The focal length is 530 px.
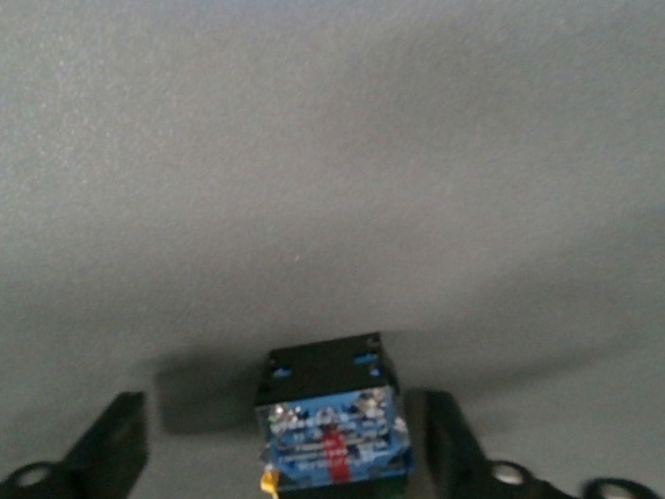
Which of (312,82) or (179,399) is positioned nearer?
(312,82)

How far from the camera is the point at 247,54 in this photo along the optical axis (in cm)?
12.8

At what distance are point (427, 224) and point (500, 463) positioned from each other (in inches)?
2.36

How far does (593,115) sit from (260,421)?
0.11 metres

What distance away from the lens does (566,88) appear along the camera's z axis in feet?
0.43

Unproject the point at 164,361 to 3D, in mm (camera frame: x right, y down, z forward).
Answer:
(-50, 33, 153)

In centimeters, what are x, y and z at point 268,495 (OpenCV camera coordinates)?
(-2.0, 7.8, 16.7)

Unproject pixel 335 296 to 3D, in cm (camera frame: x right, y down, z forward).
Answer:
(0.1, 1.3, 14.8)

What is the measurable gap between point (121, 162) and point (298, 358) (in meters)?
0.07

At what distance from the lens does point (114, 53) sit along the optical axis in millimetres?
128

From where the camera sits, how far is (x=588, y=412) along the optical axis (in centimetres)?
15.9

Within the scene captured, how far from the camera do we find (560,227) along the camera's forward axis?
142 mm

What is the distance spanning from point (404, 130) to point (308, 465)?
0.286 ft

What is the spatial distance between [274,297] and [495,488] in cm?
7.2

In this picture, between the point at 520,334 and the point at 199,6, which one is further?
the point at 520,334

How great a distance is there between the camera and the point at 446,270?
146 mm

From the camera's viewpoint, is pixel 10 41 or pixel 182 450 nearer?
pixel 10 41

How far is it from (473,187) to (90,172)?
0.10m

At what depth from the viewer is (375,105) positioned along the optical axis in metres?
0.13

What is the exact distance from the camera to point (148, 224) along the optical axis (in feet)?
0.46

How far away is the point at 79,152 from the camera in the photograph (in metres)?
0.14
